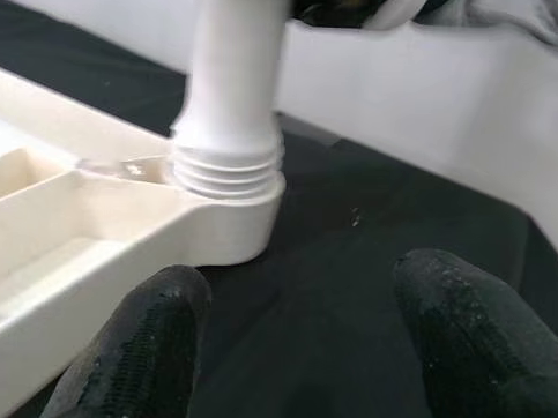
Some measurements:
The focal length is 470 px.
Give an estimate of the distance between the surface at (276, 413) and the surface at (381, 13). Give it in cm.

17.2 cm

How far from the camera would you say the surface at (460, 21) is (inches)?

9.4 in

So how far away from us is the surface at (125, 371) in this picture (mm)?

64 mm

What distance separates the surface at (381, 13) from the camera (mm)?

203 mm

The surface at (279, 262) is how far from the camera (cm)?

26.7 cm

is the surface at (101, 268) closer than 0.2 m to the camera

yes

